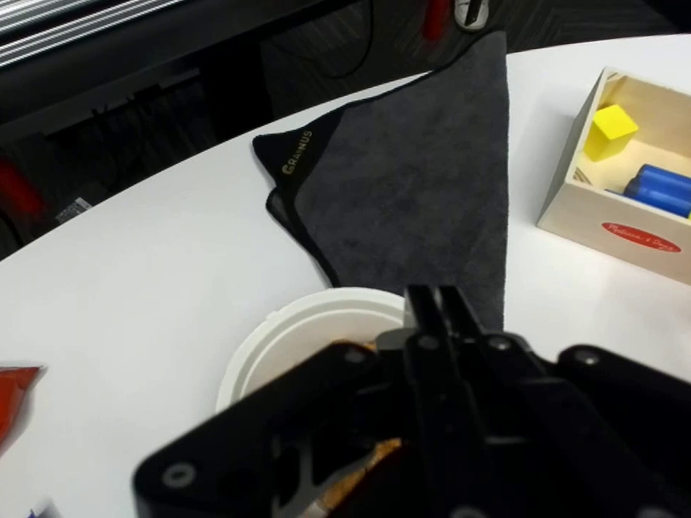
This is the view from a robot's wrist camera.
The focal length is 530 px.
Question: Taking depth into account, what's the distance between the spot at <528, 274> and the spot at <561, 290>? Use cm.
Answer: 2.6 cm

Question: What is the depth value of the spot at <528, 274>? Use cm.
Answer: 40.9 cm

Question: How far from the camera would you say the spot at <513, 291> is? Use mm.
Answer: 401 mm

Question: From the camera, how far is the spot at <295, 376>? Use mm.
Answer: 112 mm

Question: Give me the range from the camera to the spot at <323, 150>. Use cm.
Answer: 45.4 cm

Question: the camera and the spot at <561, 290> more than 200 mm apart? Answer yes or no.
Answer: yes

